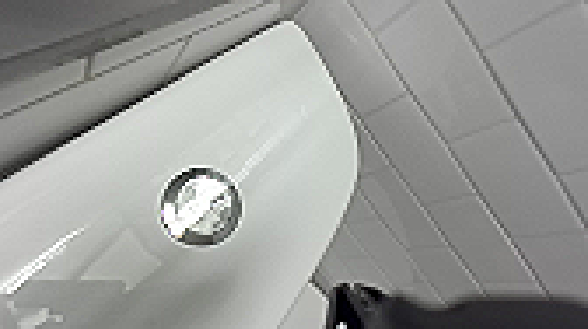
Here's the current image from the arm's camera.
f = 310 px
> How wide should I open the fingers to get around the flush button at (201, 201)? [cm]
5.4 cm
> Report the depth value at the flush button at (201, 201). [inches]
8.8 in
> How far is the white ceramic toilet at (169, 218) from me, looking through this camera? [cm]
21.0 cm
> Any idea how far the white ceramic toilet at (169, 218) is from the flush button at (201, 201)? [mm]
25 mm
